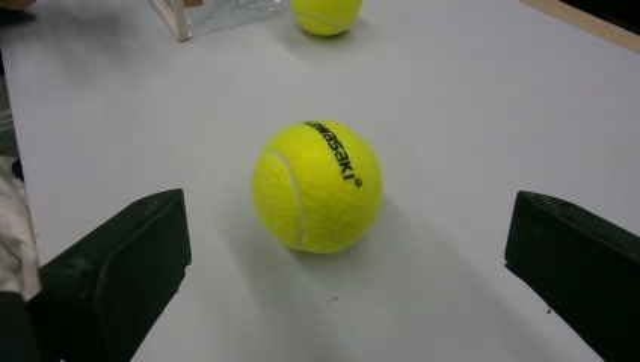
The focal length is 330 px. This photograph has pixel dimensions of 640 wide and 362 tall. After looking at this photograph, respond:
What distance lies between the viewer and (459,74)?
0.287 meters

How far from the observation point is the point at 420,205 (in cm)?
20.4

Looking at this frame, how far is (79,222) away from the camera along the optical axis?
190mm

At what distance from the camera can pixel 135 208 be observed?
0.251ft

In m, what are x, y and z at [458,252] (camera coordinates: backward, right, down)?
(-0.186, 0.079, 0.041)

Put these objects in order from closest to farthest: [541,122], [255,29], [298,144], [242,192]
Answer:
[298,144] → [242,192] → [541,122] → [255,29]

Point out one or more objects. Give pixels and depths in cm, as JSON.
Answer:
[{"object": "ball", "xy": [317, 186], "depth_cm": 13.7}]

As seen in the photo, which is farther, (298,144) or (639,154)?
(639,154)

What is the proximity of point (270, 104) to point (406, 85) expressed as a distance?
115 mm

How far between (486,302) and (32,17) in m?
0.459

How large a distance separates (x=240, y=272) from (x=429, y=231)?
4.34 inches

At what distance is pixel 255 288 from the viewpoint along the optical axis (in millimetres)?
170

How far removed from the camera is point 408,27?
13.10 inches

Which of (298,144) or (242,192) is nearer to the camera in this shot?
(298,144)

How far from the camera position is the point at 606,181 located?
8.64 inches

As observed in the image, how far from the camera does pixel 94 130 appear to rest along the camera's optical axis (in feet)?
0.767

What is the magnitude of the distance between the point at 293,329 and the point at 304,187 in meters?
0.073

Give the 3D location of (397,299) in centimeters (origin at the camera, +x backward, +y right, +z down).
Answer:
(-16.9, 4.1, 6.2)
